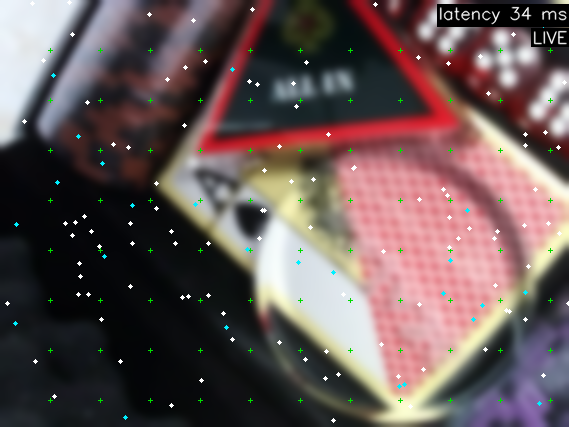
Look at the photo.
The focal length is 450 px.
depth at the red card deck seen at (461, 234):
93 mm.
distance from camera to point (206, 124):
107 mm.
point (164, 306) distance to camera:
112 mm.
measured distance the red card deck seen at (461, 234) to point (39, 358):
96 mm.
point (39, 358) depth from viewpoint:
90 mm.
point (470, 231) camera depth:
93 mm.
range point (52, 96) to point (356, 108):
86 mm.
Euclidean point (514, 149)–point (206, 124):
71 mm.
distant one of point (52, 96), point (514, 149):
Point (52, 96).
